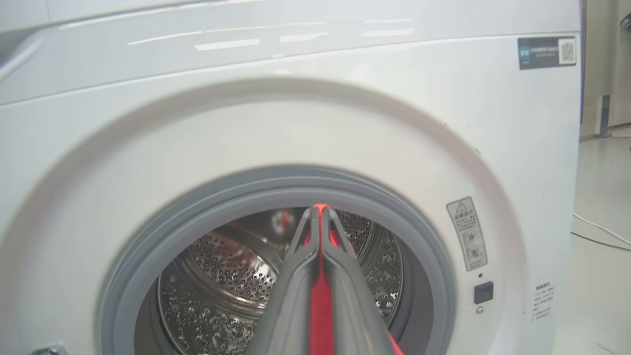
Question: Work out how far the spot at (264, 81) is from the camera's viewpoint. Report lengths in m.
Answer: 0.13 meters

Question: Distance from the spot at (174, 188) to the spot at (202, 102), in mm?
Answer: 50 millimeters

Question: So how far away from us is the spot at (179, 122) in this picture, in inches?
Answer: 5 inches

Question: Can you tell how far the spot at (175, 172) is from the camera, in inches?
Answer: 5 inches

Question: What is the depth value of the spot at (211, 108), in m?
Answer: 0.13 meters

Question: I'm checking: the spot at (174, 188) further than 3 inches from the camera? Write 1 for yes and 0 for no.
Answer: 1

